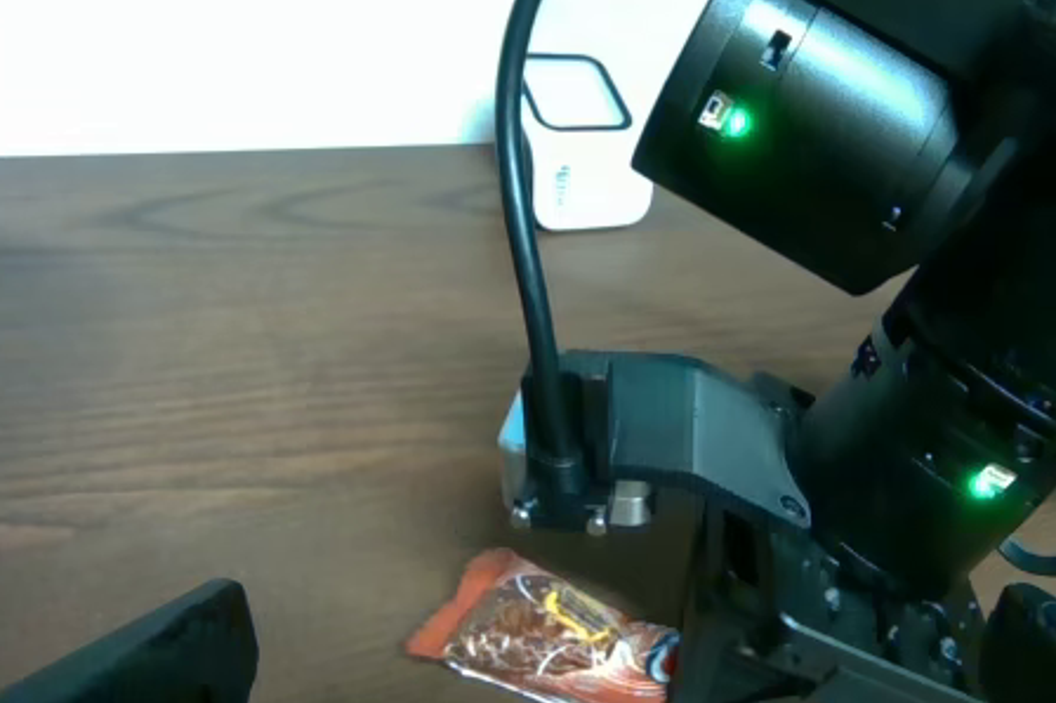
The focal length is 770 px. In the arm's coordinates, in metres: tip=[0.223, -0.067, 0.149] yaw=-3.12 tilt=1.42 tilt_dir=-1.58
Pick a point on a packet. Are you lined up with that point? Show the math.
Packet: at (522, 633)
Going straight down, the gripper lands: below the image
Error right in the image ~ -0.008 m
Error up in the image ~ 0.105 m
Image right, in the arm's axes = (cos(yaw), sin(yaw)) = (cos(-3.12), sin(-3.12)) = (-1.000, -0.022)
Image up, in the arm's axes = (-sin(yaw), cos(yaw)) = (0.022, -1.000)
Move = error right * image right + error up * image up = -0.008 * (-1.000, -0.022) + 0.105 * (0.022, -1.000) = (0.010, -0.105) m
New position = tip + move = (0.223, -0.067) + (0.010, -0.105) = (0.233, -0.172) m
Distance to move = sqrt(0.010**2 + (-0.105)**2) = 0.105 m
Lined up (within 0.02 m)? 0.105 >= 0.02, so no
